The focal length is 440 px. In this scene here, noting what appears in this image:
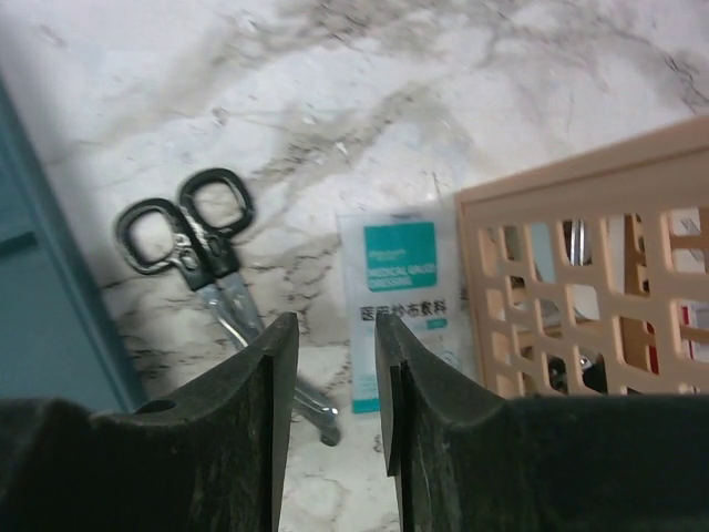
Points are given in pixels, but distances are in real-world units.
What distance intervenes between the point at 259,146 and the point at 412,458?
167mm

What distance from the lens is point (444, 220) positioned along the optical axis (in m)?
0.218

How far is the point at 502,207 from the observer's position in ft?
0.574

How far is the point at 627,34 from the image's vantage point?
22.6 centimetres

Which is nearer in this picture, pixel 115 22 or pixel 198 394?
pixel 198 394

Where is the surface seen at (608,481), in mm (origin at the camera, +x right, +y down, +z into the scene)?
(18, 15, 31)

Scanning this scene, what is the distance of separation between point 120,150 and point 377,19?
0.135 m

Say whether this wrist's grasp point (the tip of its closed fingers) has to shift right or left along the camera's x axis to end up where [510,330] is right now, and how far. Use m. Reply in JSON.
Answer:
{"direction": "right", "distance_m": 0.073}

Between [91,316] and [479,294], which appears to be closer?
[91,316]

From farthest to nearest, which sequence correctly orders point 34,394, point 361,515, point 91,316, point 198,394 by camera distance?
point 361,515 → point 34,394 → point 91,316 → point 198,394

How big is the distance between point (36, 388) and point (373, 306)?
6.27 inches

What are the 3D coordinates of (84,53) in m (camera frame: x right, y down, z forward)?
(-0.121, -0.096, 0.192)

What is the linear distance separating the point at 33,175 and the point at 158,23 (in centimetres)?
8.7

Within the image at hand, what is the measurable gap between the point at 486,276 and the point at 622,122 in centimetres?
11.8

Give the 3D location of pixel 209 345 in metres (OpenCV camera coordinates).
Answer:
(-0.069, 0.037, 0.206)

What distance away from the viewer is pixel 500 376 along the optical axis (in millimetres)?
205

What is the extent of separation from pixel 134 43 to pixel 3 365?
0.156 metres

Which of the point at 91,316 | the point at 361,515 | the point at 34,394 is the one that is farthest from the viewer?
the point at 361,515

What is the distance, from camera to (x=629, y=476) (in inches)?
1.21

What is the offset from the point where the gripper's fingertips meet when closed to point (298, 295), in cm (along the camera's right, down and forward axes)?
(-2.1, -0.5, 6.1)

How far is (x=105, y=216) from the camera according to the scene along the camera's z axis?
19.7 cm

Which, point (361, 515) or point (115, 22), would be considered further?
point (361, 515)

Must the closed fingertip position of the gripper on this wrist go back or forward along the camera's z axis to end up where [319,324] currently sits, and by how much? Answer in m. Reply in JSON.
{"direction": "forward", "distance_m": 0.063}

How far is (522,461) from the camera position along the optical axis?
3.6cm

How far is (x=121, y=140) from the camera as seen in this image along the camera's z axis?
0.196 metres

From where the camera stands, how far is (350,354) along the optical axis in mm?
215

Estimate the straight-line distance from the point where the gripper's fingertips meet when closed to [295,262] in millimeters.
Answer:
68
